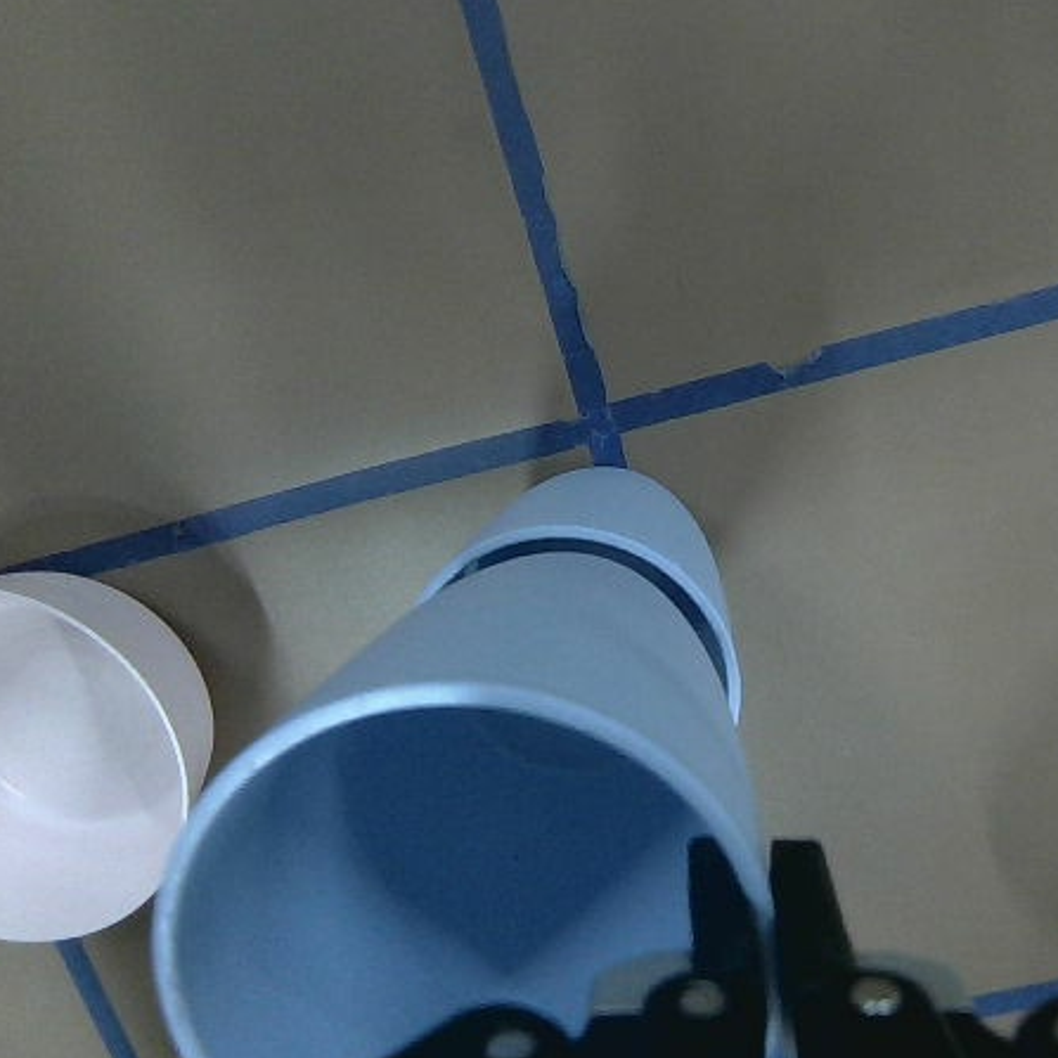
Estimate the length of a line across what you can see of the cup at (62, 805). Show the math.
Physical size ≈ 11.6 cm
Edge pixels: (62, 576), (62, 938)
Size in the image = 938 - 576 = 362 px
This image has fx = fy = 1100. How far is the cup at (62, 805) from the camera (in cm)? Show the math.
Depth = focal length · physical size / size in the image = 1100 · 11.6 / 362 = 35.2 cm
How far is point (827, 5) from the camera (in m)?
0.30
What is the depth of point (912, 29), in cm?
30.1
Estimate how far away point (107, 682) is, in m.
0.36
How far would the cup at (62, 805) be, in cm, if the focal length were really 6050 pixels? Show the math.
Depth = focal length · physical size / size in the image = 6050 · 11.6 / 362 = 193.9 cm
